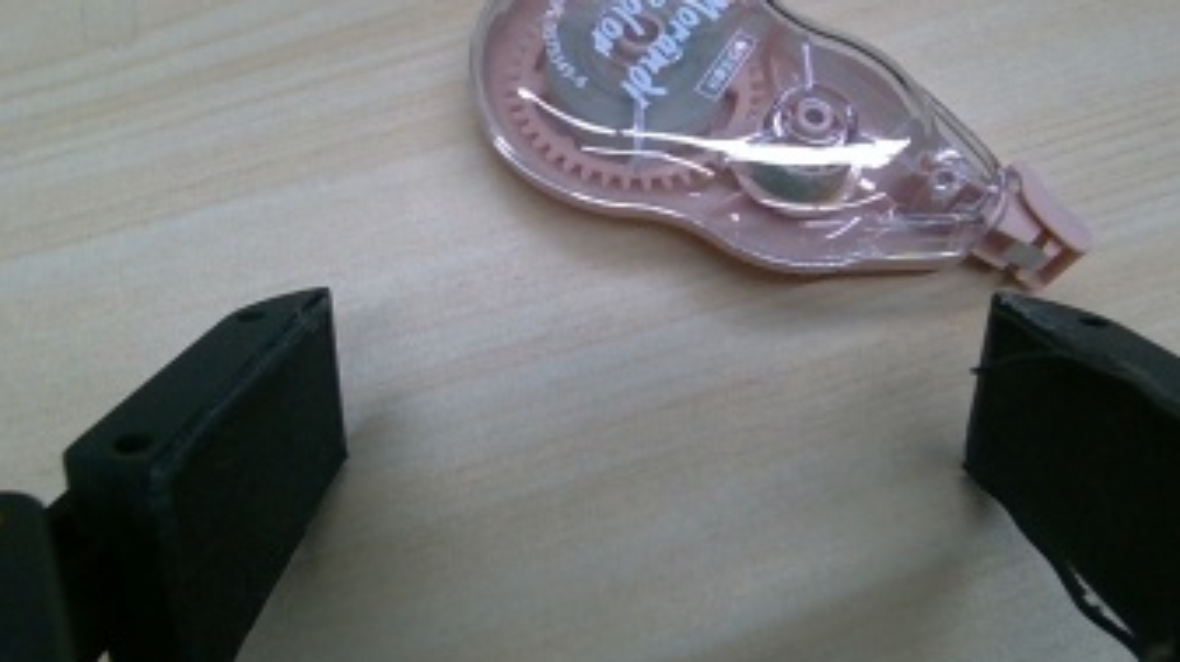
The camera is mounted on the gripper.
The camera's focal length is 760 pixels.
From end to end, how long is the correction tape at pixel (740,124)? Answer: 93 mm
For this image, determine the depth of the correction tape at pixel (740,124). Answer: 112 mm
